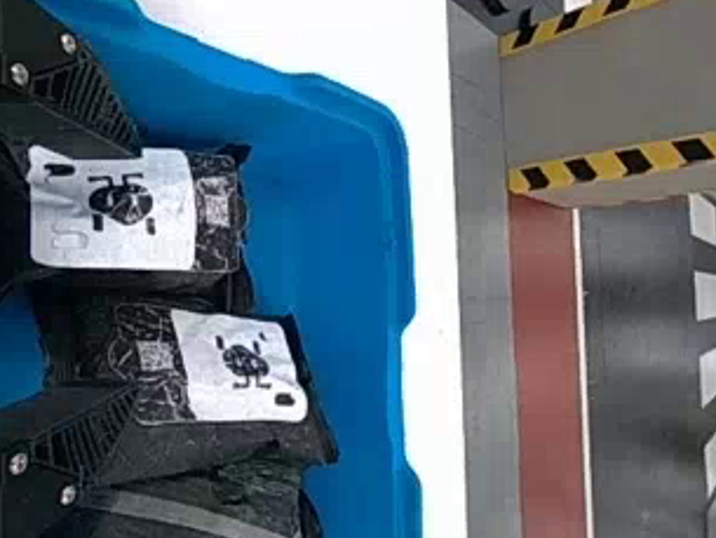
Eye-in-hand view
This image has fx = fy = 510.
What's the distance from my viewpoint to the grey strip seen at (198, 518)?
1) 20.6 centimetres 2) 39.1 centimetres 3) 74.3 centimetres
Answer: 1) 20.6 centimetres
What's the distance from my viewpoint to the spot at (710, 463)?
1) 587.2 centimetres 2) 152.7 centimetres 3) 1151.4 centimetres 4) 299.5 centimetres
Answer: 1) 587.2 centimetres
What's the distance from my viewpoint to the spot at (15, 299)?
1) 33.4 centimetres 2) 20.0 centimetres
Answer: 2) 20.0 centimetres
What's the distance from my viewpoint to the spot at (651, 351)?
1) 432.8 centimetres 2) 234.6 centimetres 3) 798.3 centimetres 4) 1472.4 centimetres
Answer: 1) 432.8 centimetres
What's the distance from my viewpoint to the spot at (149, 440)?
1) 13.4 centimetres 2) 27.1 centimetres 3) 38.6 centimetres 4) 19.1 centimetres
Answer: 4) 19.1 centimetres
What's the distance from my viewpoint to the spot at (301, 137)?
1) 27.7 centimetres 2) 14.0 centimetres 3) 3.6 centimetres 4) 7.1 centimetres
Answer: 1) 27.7 centimetres
